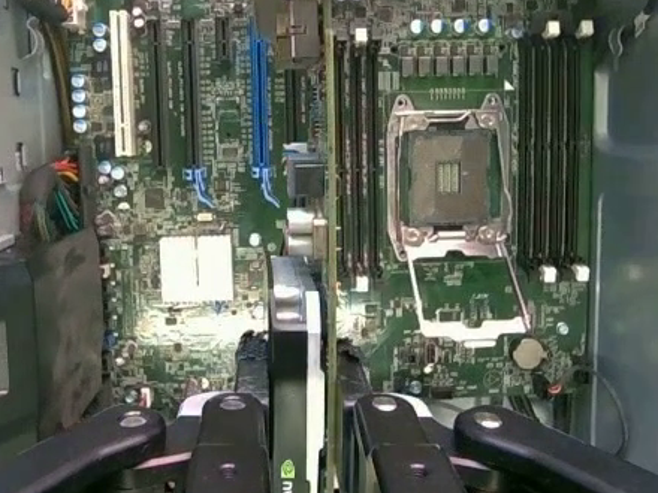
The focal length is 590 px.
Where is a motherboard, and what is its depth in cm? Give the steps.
Pixel: (461, 70)
Edge pixels: (97, 175), (589, 141)
Span in pixels = sqrt((589 - 97)**2 + (175 - 141)**2) = 493 px
True span ~ 30.4 cm
Distance = focal length * true span / span in pixels = 590 * 30.4 / 493 = 36.4 cm
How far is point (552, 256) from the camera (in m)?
0.366
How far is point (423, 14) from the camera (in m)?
0.358
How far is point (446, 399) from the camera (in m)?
0.380
